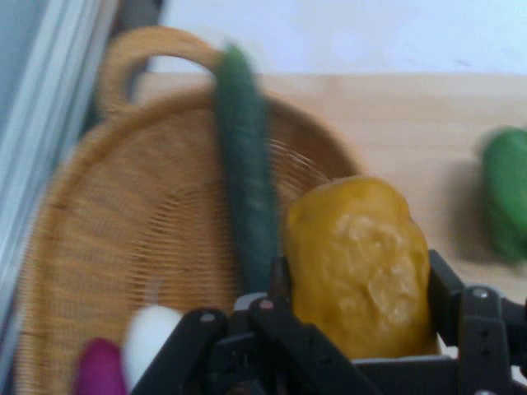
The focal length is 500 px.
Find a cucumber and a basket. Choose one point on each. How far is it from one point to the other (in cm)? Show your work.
Cucumber: pixel (245, 173), depth ≈ 36.4 cm
Basket: pixel (107, 221), depth ≈ 41.8 cm
Gap in the image plane ≈ 12.3 cm
Depth gap = 41.8 − 36.4 = 5.4 cm
Straight-line distance = √(gap in the image plane² + depth gap²) = √(12.3² + 5.4²) = 13.4 cm
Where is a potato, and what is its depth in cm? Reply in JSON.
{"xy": [358, 264], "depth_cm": 15.6}
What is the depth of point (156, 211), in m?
0.422
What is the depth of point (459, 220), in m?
0.370
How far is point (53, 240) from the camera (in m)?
0.396
